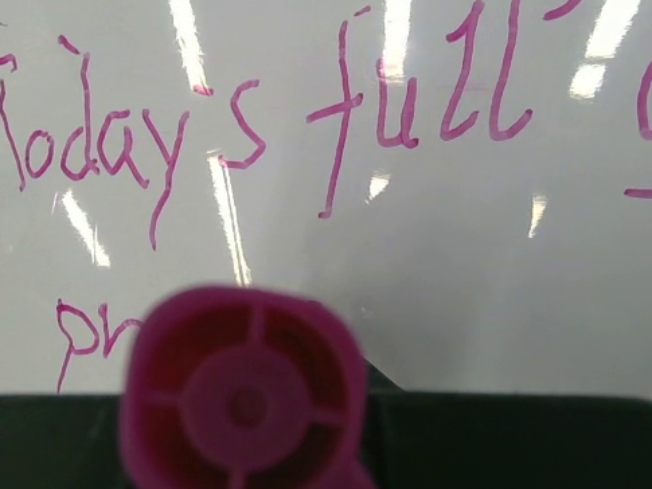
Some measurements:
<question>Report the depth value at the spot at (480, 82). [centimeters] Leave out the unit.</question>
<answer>15.0</answer>
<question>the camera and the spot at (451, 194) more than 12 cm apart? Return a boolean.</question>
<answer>true</answer>
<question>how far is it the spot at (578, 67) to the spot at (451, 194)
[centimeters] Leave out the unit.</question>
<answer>4.6</answer>
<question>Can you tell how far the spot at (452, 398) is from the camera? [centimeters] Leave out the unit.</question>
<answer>3.5</answer>
